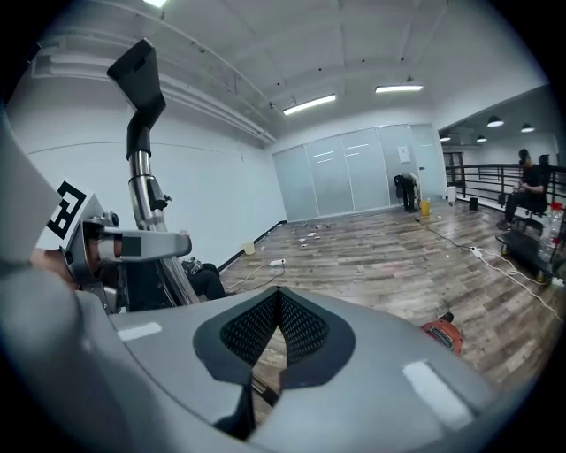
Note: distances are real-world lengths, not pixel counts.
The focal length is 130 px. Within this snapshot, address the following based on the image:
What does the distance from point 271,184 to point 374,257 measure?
3.430m

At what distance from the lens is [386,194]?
10.775ft

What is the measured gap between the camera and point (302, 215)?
4.401 metres

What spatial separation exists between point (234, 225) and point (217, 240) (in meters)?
0.533

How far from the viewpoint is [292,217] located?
4.562 metres

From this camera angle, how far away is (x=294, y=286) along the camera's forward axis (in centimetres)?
144.0

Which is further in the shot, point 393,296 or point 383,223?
point 383,223

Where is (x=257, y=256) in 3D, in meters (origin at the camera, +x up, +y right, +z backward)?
(-0.636, -0.417, -2.494)

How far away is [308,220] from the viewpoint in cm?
422.4

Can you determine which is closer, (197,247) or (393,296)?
(393,296)

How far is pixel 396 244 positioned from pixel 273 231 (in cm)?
300.2

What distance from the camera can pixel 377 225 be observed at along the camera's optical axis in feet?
8.042

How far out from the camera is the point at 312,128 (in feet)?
11.452

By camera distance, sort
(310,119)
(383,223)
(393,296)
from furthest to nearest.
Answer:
(310,119)
(383,223)
(393,296)

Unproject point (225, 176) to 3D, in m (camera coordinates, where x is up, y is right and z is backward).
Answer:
(0.939, -1.088, -2.537)

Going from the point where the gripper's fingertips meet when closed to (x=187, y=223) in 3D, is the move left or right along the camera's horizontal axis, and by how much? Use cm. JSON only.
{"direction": "left", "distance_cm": 135.8}

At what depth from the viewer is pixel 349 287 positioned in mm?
1183

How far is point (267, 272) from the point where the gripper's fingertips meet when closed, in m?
1.893

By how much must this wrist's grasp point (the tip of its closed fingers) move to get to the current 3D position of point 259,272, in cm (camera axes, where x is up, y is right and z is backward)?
(-67.7, -29.1, -180.0)

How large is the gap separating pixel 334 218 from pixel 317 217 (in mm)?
588

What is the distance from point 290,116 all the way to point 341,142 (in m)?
1.799

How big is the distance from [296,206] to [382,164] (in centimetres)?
293.5

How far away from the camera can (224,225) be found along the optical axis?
2.401 metres

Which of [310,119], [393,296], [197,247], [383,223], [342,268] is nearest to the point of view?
[393,296]

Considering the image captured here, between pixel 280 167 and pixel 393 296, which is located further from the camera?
pixel 280 167

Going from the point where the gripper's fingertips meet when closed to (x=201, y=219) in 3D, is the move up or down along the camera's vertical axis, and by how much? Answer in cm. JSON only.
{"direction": "up", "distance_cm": 10.0}

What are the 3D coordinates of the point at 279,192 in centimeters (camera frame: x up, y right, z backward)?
(103.4, -2.2, -449.4)
